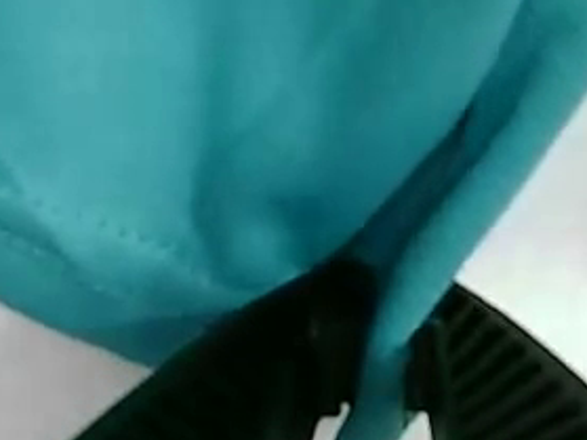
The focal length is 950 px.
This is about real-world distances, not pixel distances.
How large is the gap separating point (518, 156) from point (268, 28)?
3.7 centimetres

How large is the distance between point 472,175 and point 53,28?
56 mm

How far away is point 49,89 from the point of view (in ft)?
0.415

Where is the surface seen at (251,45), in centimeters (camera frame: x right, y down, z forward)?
(-0.6, -2.3, 12.4)

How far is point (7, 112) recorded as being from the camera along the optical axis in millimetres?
128

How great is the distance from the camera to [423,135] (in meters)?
0.125

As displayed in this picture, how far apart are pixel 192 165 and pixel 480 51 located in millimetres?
42

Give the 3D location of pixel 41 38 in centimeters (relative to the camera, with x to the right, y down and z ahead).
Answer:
(-3.2, -2.3, 12.3)

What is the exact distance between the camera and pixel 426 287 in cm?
12.2

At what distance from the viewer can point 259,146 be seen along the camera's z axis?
129mm

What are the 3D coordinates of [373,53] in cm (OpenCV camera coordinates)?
(1.0, -2.2, 12.2)

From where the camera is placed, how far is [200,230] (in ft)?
0.447

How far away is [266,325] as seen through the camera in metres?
0.119

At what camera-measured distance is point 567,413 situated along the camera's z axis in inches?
3.89

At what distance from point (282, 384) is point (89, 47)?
0.050 meters

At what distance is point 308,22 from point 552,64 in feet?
0.105

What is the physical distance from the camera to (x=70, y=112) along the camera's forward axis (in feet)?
0.419
